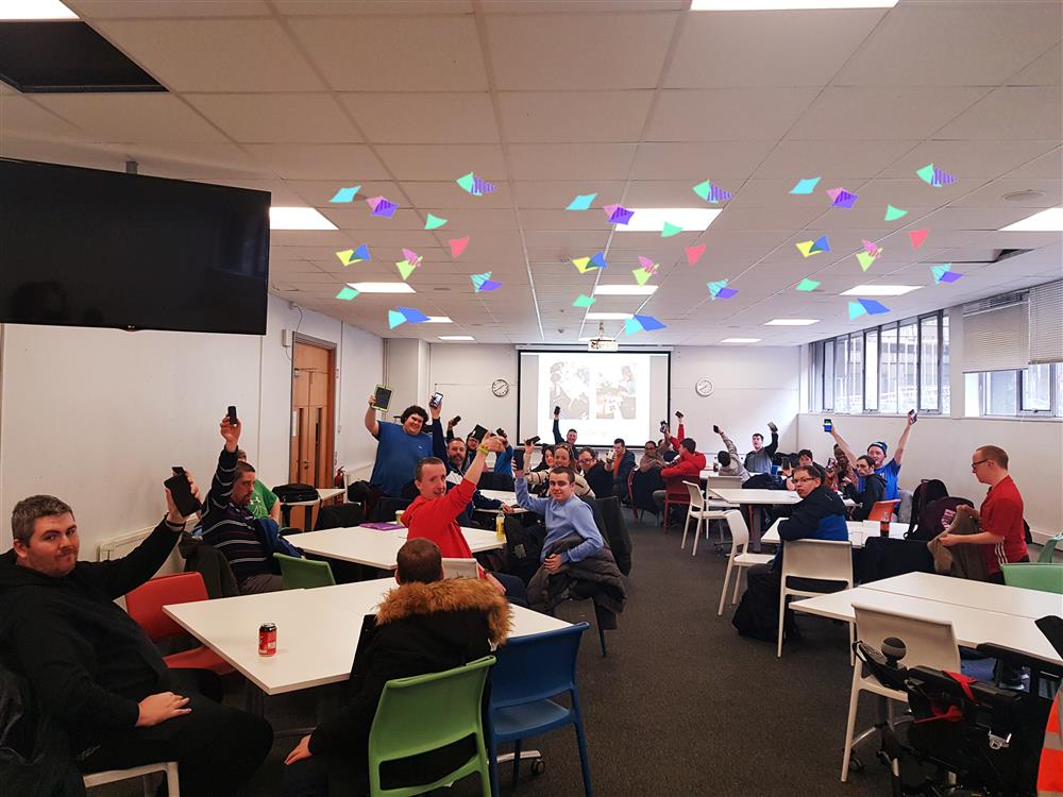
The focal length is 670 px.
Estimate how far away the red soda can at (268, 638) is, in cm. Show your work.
Edge pixels: (268, 623), (267, 656)
Physical size ≈ 12.5 cm
Size in pixels = sqrt((268 - 267)^2 + (656 - 623)^2) = 33 px
Distance = focal length * physical size / size in pixels = 670 * 12.5 / 33 = 253.8 cm
